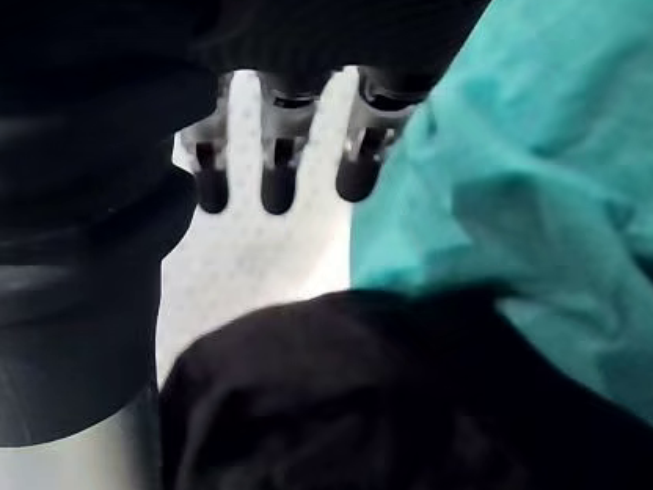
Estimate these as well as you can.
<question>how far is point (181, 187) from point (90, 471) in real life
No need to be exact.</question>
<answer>5 centimeters</answer>
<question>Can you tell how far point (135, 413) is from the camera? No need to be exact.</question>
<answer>7 centimeters</answer>
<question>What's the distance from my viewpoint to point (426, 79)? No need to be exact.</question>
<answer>10 centimeters</answer>
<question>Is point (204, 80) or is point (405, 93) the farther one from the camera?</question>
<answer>Point (405, 93)</answer>
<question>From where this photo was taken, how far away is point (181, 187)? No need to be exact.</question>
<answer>6 centimeters</answer>
